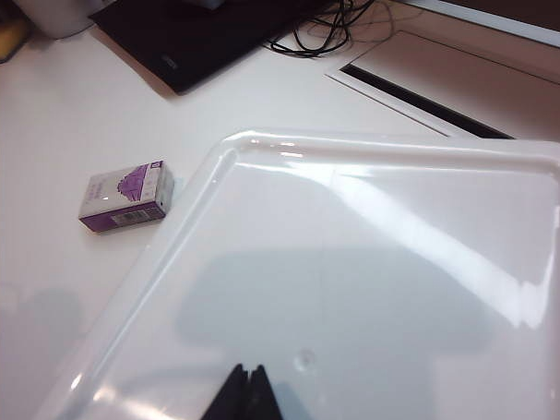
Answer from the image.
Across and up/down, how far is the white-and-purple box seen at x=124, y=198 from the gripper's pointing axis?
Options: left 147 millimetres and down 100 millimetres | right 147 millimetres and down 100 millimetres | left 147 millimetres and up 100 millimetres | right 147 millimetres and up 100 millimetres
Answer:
left 147 millimetres and down 100 millimetres
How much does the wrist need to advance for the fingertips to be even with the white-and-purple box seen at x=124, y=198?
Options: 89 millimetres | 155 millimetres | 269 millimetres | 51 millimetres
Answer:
269 millimetres
